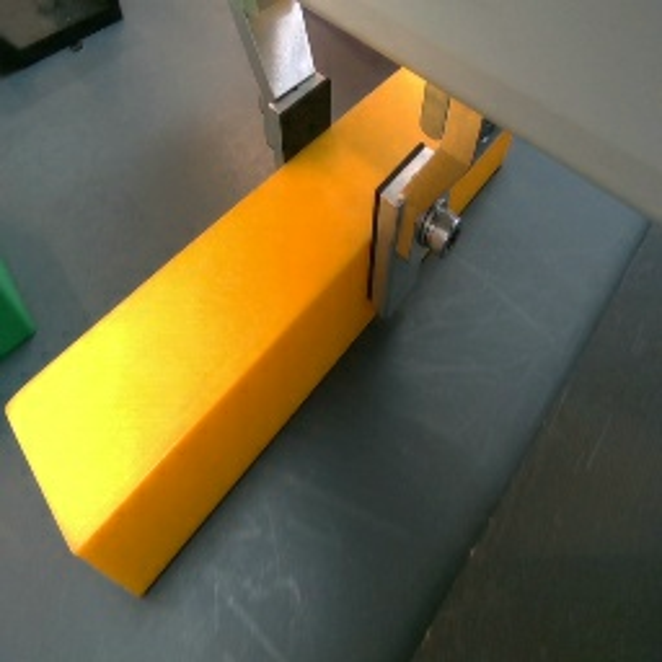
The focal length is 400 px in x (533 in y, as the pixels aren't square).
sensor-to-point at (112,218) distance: 6.7 inches
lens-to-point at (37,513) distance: 4.7 inches
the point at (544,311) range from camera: 6.2 inches
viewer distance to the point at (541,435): 4.9 inches
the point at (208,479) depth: 4.3 inches
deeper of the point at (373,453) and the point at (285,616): the point at (373,453)
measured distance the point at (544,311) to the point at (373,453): 3.3 inches
